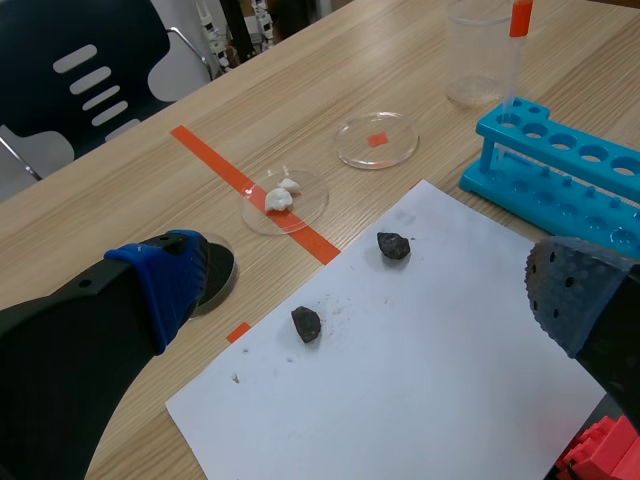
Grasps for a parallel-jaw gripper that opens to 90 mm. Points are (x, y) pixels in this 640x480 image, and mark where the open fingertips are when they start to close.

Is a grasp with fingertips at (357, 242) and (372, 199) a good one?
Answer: No

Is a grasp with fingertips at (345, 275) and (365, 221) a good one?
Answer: No

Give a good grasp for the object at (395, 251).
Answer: [[385, 281], [398, 225]]

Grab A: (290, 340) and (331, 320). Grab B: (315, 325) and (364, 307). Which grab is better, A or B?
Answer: A

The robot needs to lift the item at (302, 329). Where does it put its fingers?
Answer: [[284, 334], [333, 315]]

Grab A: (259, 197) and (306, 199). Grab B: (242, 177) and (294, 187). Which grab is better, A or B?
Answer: A

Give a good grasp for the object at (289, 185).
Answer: [[264, 195], [304, 201]]

